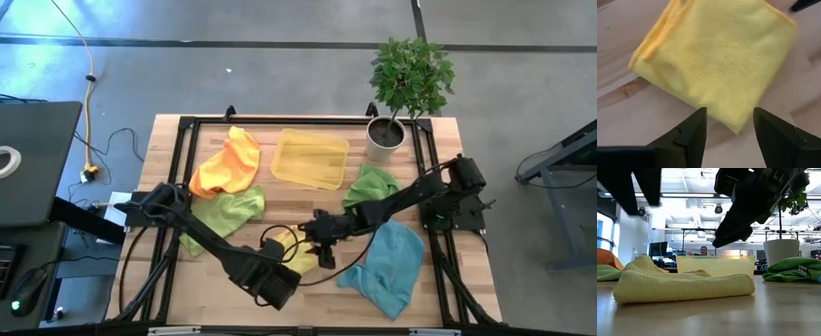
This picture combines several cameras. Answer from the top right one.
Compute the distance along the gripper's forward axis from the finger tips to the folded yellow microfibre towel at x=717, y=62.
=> 0.072m
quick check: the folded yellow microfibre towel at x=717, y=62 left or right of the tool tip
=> left
